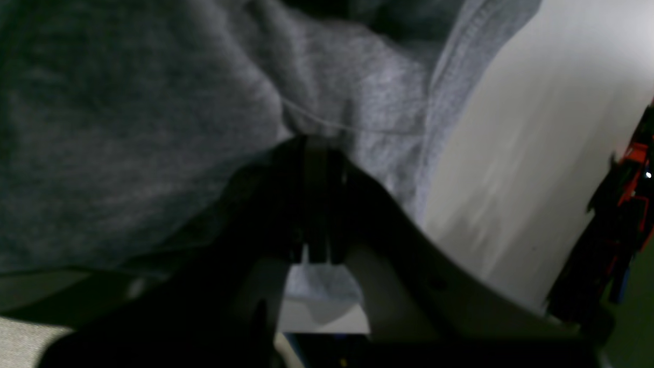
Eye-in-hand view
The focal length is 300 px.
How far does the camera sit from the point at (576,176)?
Somewhere near 370 millimeters.
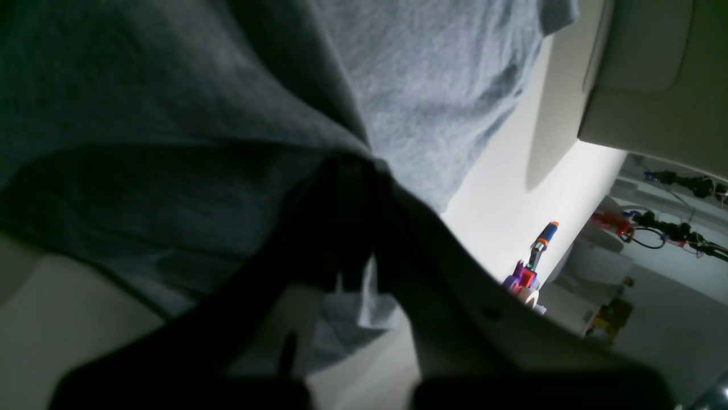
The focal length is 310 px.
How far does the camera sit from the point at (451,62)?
Somewhere near 213 millimeters.
